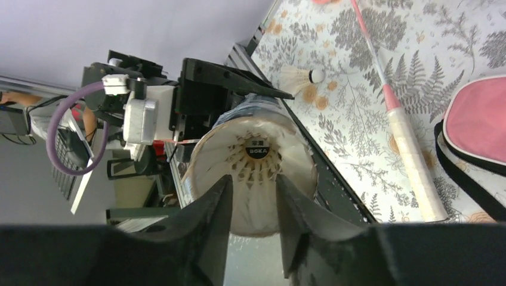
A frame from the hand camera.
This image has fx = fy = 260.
(1) Which direction, left or right, aligns the end effector with the white shuttlecock at [298, 78]?
Solution: right
(2) Which direction, left or right, aligns the end effector with the pink racket cover at [475, 117]?
Solution: right
(3) Which direction, left or right, aligns the end effector with the tube?
Solution: left
